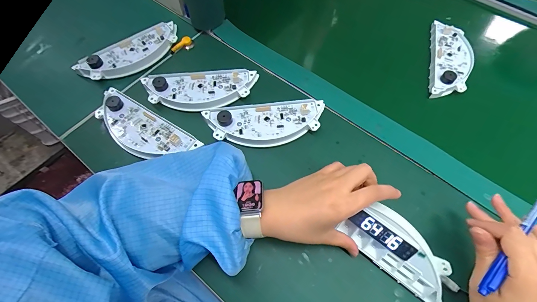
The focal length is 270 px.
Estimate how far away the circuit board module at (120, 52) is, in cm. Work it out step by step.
Endpoints: (78, 74), (177, 28)
True span ≈ 18.7 cm
Span in the image = √((177 − 78)² + (74 − 28)²) = 109 px
Depth = focal length × true span / span in the image = 270 × 18.7 / 109 = 46.3 cm
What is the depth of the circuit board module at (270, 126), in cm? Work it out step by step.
Endpoints: (204, 118), (324, 107)
True span ≈ 17.9 cm
Span in the image = √((324 − 204)² + (118 − 107)²) = 121 px
Depth = focal length × true span / span in the image = 270 × 17.9 / 121 = 39.9 cm
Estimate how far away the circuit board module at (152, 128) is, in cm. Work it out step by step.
Endpoints: (104, 90), (198, 147)
True span ≈ 15.8 cm
Span in the image = √((198 − 104)² + (147 − 90)²) = 110 px
Depth = focal length × true span / span in the image = 270 × 15.8 / 110 = 38.8 cm
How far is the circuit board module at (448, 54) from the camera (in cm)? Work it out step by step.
Endpoints: (437, 20), (433, 98)
True span ≈ 13.6 cm
Span in the image = √((437 − 433)² + (98 − 20)²) = 78 px
Depth = focal length × true span / span in the image = 270 × 13.6 / 78 = 47.1 cm
